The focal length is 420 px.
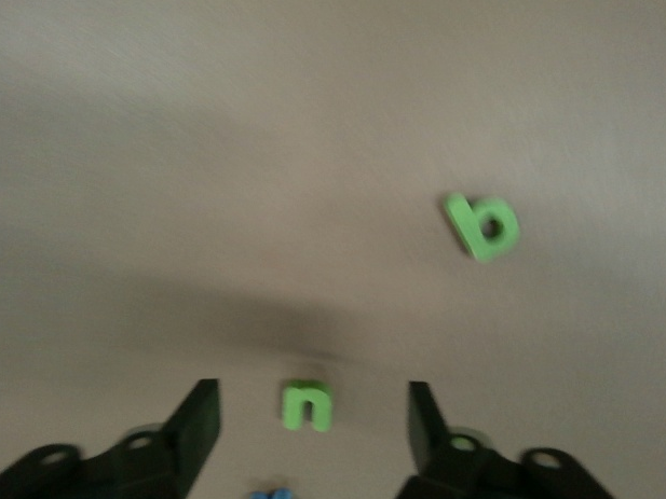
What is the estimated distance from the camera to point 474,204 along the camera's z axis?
187mm

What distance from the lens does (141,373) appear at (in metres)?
0.207

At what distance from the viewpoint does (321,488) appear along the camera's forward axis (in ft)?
0.726

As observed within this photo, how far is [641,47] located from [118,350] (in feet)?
0.889

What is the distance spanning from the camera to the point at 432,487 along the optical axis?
0.282 feet

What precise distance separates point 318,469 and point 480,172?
0.170m

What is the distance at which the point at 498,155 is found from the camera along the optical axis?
0.597ft

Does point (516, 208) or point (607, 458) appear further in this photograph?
point (607, 458)

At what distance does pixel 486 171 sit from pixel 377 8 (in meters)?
0.082

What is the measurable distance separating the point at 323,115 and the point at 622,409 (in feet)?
0.682

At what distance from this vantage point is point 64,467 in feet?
0.327

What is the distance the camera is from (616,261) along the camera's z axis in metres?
0.192

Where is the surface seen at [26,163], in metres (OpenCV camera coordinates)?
(-0.135, -0.038, 0.185)

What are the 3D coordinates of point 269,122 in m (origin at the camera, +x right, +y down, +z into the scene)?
(-0.027, -0.055, 0.180)

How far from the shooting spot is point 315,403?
20.1 cm

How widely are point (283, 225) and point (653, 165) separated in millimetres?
167

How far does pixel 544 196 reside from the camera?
0.609 feet

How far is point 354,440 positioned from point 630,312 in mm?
150

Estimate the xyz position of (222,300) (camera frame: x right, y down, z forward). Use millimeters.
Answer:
(-52, 24, 198)

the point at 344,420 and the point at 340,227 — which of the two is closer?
the point at 340,227
